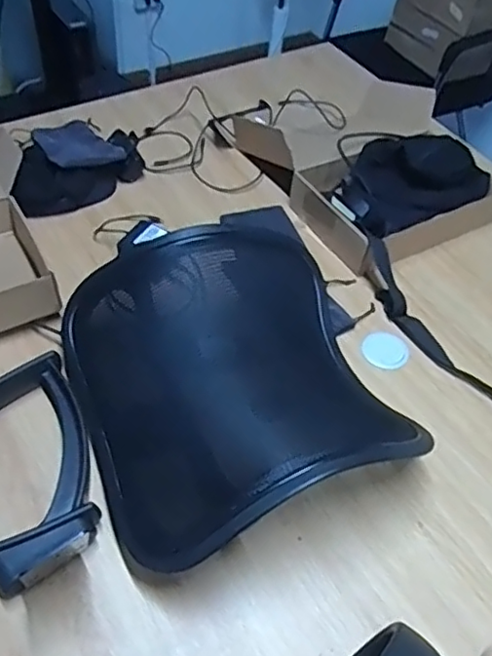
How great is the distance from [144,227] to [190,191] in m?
0.205

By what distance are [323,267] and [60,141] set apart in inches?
21.64

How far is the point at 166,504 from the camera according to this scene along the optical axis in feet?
2.329

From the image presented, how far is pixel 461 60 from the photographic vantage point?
6.714ft

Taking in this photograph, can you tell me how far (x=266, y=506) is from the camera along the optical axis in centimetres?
58.4

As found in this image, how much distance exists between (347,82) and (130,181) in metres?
0.569

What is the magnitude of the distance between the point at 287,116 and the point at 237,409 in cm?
75.3

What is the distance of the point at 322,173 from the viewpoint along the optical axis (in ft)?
3.672

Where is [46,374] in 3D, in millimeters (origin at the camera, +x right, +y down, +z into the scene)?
(-266, 63, 795)

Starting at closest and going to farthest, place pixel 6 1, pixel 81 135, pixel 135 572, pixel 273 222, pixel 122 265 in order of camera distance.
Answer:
pixel 135 572 < pixel 122 265 < pixel 273 222 < pixel 81 135 < pixel 6 1

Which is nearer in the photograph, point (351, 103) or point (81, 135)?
point (81, 135)

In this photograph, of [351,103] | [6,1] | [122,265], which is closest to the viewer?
[122,265]

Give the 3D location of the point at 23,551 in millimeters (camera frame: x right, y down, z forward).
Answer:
(-240, 240, 624)

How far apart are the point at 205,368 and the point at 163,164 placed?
519 mm

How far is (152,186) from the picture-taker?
3.761ft

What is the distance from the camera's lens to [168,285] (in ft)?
2.790

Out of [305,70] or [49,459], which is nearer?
[49,459]

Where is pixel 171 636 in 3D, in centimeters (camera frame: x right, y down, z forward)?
(-7.9, 32.8, 61.1)

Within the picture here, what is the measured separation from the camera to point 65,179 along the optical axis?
104.5cm

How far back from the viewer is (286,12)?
259.6 cm

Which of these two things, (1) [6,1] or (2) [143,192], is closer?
(2) [143,192]

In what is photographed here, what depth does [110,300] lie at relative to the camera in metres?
0.849

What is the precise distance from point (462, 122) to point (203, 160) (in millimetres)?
1529
